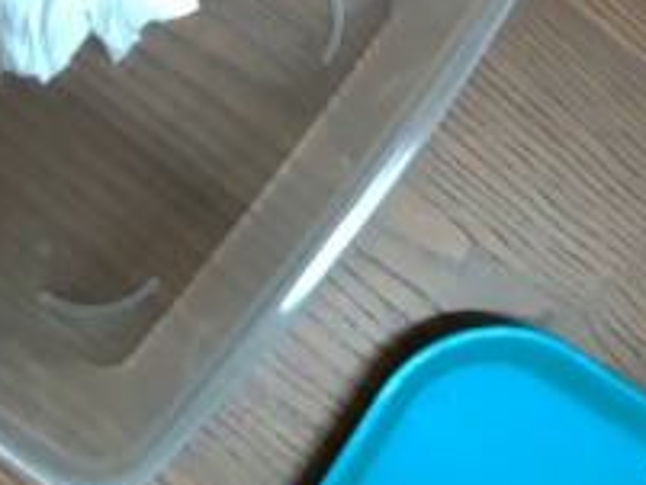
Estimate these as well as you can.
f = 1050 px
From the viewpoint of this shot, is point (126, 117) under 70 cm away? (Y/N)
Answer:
Y
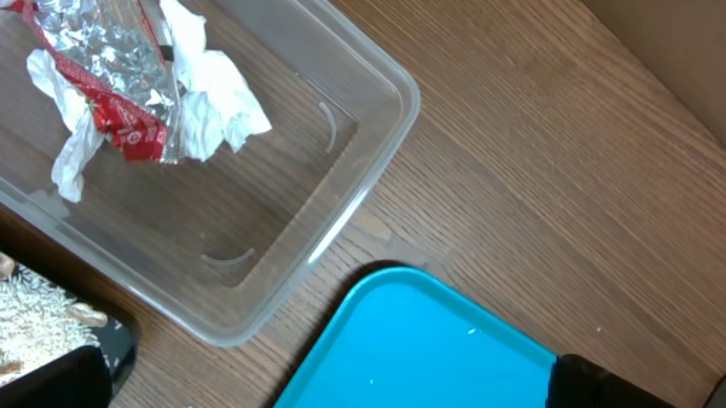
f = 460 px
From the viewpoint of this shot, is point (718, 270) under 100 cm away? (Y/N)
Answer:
Y
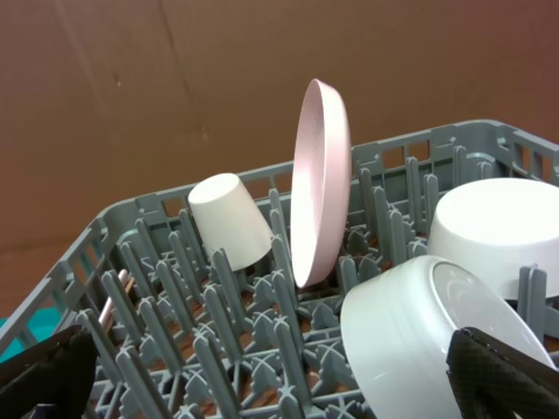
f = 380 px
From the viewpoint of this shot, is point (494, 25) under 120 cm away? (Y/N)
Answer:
Y
